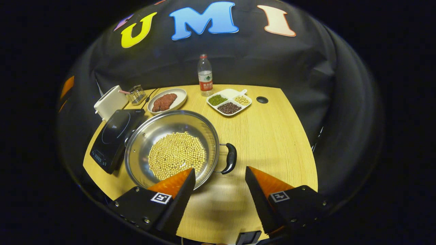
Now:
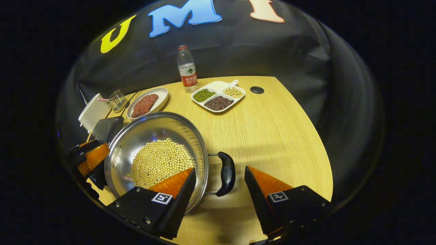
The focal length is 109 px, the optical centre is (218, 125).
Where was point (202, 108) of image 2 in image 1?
[215, 110]
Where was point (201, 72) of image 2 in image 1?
[216, 79]
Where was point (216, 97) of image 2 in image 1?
[227, 103]
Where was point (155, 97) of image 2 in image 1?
[174, 96]
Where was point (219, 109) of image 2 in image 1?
[229, 113]
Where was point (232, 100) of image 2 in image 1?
[240, 107]
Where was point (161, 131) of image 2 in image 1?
[181, 125]
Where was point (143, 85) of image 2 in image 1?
[162, 84]
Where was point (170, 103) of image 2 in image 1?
[187, 103]
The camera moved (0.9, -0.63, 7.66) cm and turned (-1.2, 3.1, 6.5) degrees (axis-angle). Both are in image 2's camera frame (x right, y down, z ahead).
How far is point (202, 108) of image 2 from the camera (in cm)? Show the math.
In image 1: (215, 110)
Lens distortion: small
Without the rotation = (215, 110) rotated by (1.2, -3.1, -6.5) degrees = (207, 108)
Disparity in x = 207 - 202 = 5 px, too small to triangulate
Depth by eye ≈ 34.4 cm
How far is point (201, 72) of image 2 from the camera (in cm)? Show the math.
In image 1: (216, 79)
Lens distortion: too large to triangulate
Depth by eye ≈ 45.6 cm
